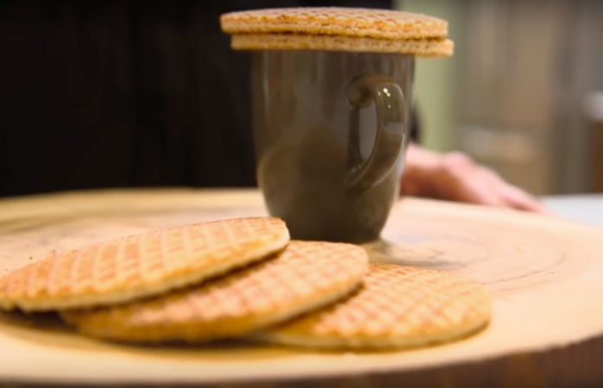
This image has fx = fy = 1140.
### How far does the stack of waffle cookies near (x=339, y=31) lie from the point of view of this shot, in millimeters?
Roughly 504 millimeters from the viewpoint.

### which of the round waffle cookie near (x=235, y=298) and the mug handle does the camera see from farther away
My answer is the mug handle.

### Order the gray mug near (x=330, y=138) and pixel (x=359, y=322) by distance to the camera: which is closest?
That's pixel (x=359, y=322).

### Compare the depth of pixel (x=398, y=324) and pixel (x=264, y=138); which is closer to the camera?
Pixel (x=398, y=324) is closest.

### Estimate the distance from the camera to pixel (x=476, y=316). In millimeters, please.
Pixel (x=476, y=316) sits about 411 millimeters away.

